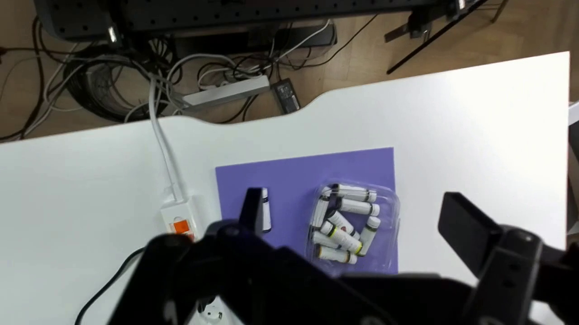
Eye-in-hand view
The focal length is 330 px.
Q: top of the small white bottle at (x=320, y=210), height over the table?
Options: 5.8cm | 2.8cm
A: 2.8cm
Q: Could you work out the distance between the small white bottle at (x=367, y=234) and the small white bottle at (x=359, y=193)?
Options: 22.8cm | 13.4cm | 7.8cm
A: 7.8cm
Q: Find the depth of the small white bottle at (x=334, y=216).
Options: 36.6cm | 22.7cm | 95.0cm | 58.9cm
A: 58.9cm
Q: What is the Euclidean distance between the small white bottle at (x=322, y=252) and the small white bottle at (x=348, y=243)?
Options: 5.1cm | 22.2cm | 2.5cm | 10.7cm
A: 5.1cm
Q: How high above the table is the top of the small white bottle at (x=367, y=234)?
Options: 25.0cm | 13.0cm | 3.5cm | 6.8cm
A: 3.5cm
